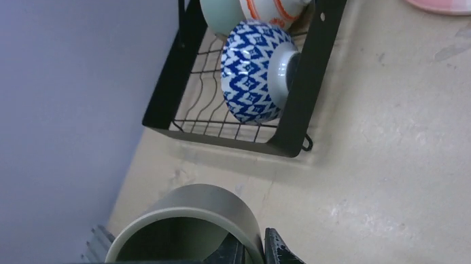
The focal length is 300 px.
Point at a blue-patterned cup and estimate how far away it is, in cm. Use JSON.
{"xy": [260, 55], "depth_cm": 28.7}
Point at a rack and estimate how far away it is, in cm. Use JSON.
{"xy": [188, 115], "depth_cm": 50.7}
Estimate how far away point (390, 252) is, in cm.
25.7
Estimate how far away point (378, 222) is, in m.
0.270
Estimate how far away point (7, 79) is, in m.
0.483
